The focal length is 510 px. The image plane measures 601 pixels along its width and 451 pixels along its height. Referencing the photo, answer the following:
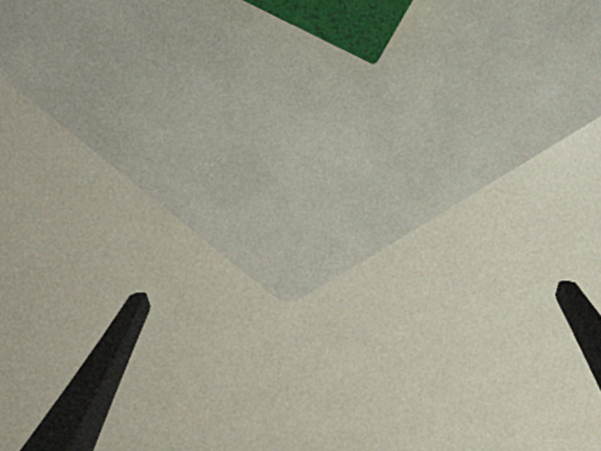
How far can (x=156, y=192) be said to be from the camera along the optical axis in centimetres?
34.1

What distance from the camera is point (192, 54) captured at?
0.29 meters

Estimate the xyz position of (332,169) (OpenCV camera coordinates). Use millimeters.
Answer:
(22, -38, 344)

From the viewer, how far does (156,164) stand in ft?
1.08

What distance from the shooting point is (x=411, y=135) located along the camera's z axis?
0.33m

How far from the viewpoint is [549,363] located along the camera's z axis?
1.715ft

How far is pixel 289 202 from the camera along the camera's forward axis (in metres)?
0.36

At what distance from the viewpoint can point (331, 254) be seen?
1.285 ft

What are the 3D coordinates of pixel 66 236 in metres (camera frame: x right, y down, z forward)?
(-0.157, 0.007, 0.358)

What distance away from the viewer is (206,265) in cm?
38.7

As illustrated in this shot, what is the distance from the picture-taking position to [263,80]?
300 millimetres

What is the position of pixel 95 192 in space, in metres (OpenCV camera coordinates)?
(-0.130, -0.022, 0.338)
